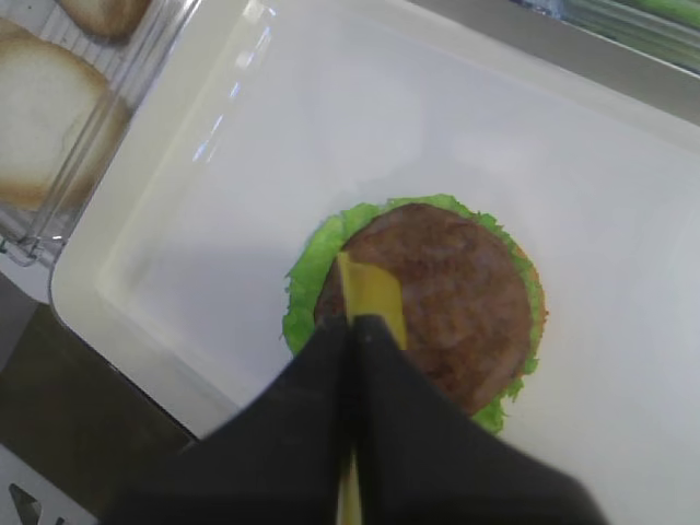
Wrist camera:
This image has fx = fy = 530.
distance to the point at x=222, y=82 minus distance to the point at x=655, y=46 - 9.1 centimeters
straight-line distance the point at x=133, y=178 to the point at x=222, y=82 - 7.5 centimeters
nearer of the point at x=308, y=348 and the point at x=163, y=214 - the point at x=308, y=348
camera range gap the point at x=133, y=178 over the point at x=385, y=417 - 23.3 centimeters
